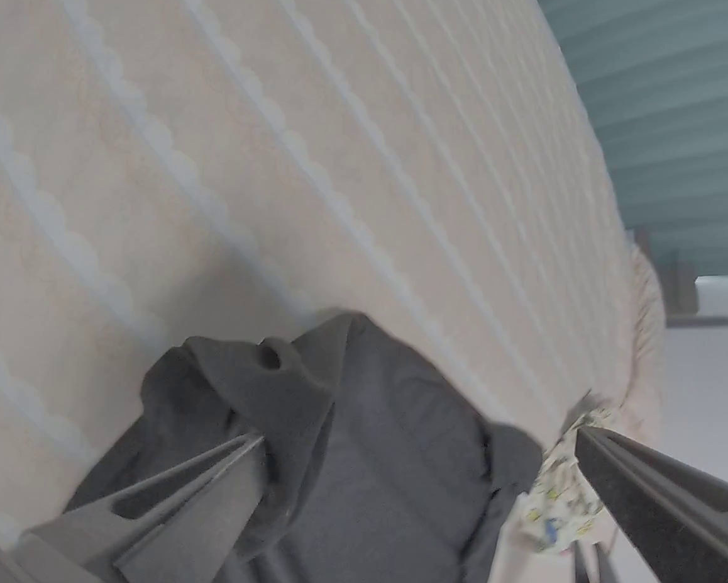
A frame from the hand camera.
Operator: depth check: the spot at (554, 7) beyond the spot at (397, 179)?
[A] No
[B] Yes
Robot: [B]
Operator: How far would I have to move to get from the spot at (717, 395) to the spot at (397, 179) in a straight line?
[A] 147.4 cm
[B] 76.6 cm
Robot: [A]
Operator: So how far away from us is the spot at (717, 395) in this picture?
[A] 76.3 cm
[B] 172.5 cm
[C] 114.7 cm
[D] 259.3 cm
Robot: [A]
Operator: Does the camera see the spot at (582, 62) from a shorter distance than the spot at (696, 308)?
[A] Yes
[B] No
Robot: [A]
